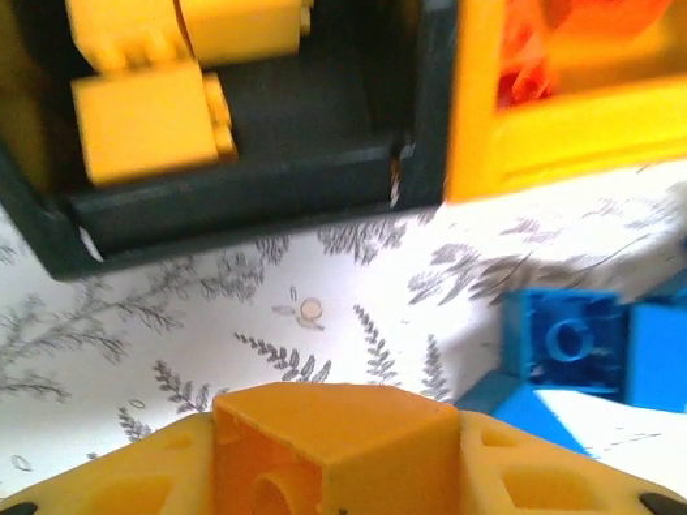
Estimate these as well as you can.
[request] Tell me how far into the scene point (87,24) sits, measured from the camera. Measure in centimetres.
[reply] Somewhere near 15.2 cm.
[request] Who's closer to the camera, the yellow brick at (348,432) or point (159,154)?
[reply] Should be the yellow brick at (348,432).
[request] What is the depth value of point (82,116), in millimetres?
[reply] It's about 148 mm away.
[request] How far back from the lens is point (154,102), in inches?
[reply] Depth: 5.9 in.
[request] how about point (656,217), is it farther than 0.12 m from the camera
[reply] yes
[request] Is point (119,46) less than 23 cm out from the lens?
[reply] yes
